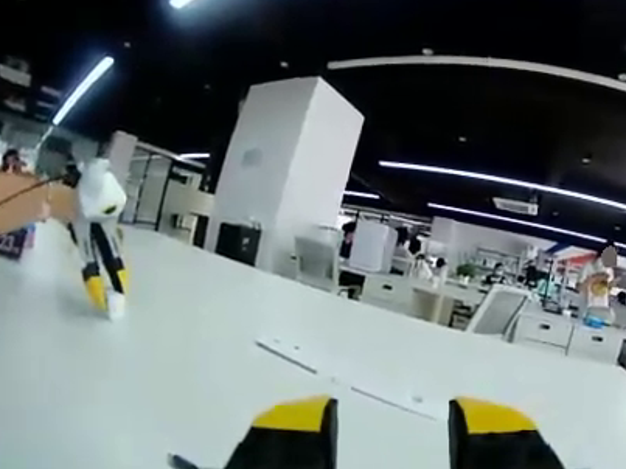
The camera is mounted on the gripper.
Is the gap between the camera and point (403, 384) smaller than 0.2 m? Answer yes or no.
No

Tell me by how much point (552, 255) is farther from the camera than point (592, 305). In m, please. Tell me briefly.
Point (552, 255) is farther by 1.53 m.

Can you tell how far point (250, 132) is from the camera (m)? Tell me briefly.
3.56 m from the camera.

